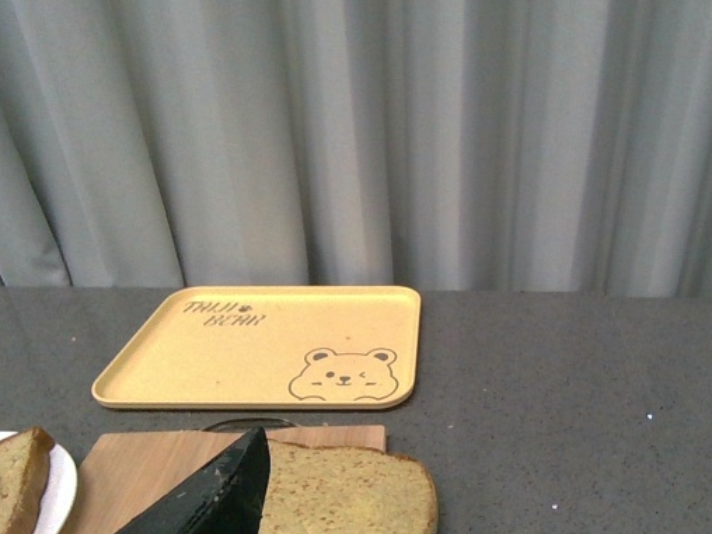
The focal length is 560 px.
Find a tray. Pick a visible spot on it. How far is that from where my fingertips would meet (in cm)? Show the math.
Where the fingertips would meet: at (484, 442), depth ≈ 10.0 cm
Tray: at (220, 345), depth ≈ 61.4 cm
Forward = object depth - fingertip depth = 61.4 - 10.0 = 51.4 cm
Right of the fingertips ≈ -25.1 cm
Down from the fingertips ≈ 0.9 cm
Distance = √(forward² + right² + down²) = √(51.4² + (-25.1)² + 0.9²) = 57.2 cm
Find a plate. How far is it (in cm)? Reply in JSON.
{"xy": [58, 498], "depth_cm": 39.0}
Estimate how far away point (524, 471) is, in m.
0.45
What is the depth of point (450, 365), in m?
0.58
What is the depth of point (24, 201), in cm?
66.7
